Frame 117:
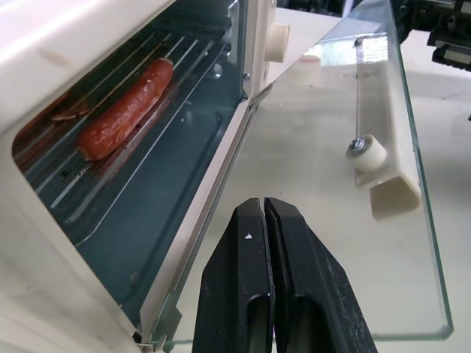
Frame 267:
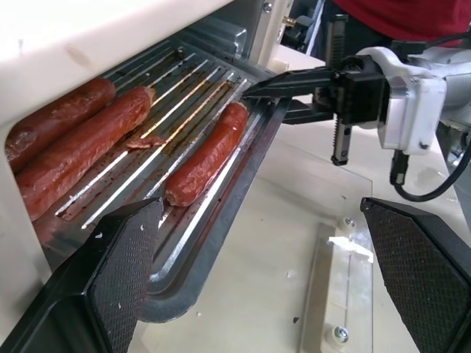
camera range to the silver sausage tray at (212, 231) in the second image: 14.2 cm.
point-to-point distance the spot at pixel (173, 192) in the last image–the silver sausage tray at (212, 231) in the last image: 2.8 cm.
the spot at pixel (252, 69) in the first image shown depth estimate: 28.2 cm.
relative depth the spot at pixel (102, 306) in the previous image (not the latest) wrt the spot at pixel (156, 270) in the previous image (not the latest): -6.9 cm.
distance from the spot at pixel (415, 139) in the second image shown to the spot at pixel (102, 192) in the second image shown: 17.8 cm.
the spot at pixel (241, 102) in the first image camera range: 29.9 cm.
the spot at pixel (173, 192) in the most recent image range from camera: 14.9 cm.
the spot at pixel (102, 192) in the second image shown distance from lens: 14.8 cm.
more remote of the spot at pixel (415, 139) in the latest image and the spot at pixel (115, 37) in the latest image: The spot at pixel (415, 139) in the latest image.
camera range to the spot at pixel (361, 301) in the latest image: 23.4 cm.
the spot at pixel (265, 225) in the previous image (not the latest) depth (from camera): 7.8 cm.
